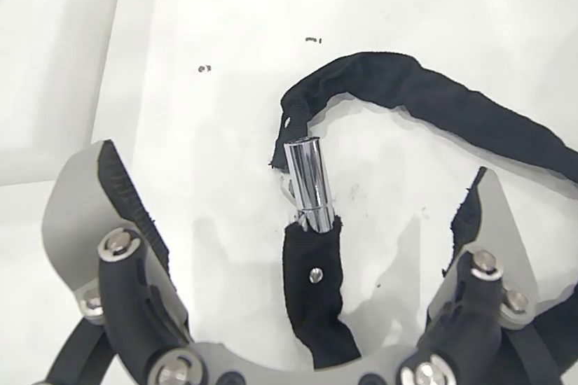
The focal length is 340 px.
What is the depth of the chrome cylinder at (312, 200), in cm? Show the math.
Physical span: about 4.6 cm
Edges: (300, 140), (319, 233)
Span in the image = sqrt((319 - 300)^2 + (233 - 140)^2) = 95 px
Distance from the camera = focal length * physical span / span in the image = 340 * 4.6 / 95 = 16.5 cm
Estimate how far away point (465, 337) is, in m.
0.068
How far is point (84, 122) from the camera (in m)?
0.221
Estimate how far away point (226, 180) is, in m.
0.205
